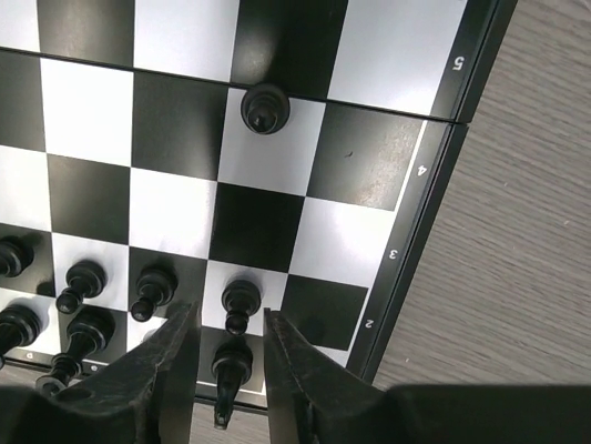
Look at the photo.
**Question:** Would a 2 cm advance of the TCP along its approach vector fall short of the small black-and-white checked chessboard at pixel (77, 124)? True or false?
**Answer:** true

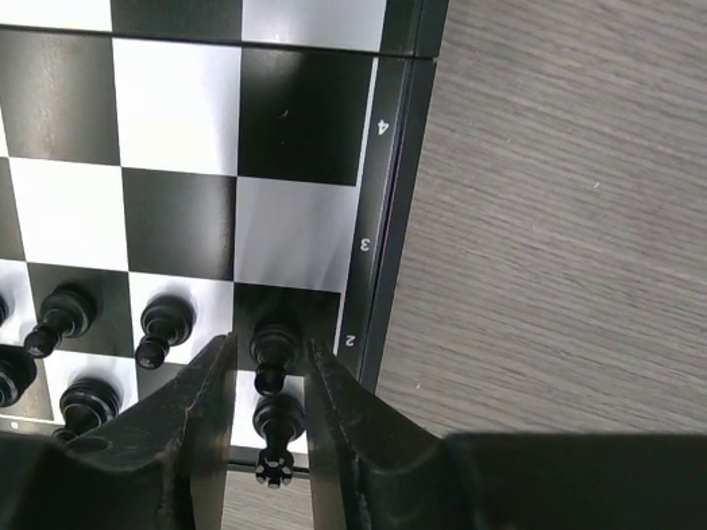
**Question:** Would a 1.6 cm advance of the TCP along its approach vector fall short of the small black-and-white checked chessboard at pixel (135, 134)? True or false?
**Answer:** true

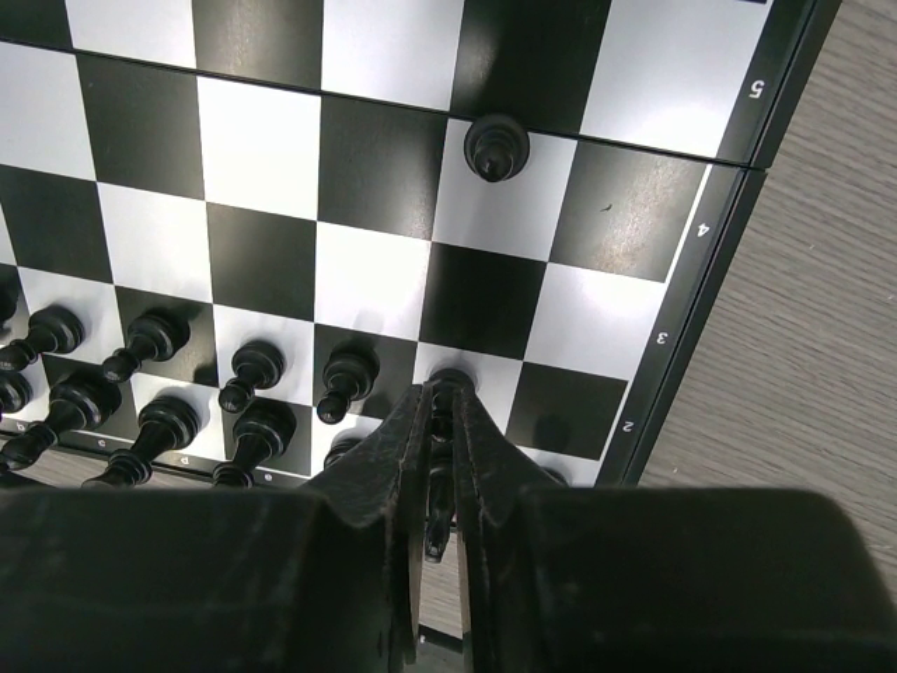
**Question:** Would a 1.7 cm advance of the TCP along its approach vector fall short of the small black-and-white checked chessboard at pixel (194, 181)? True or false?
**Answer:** true

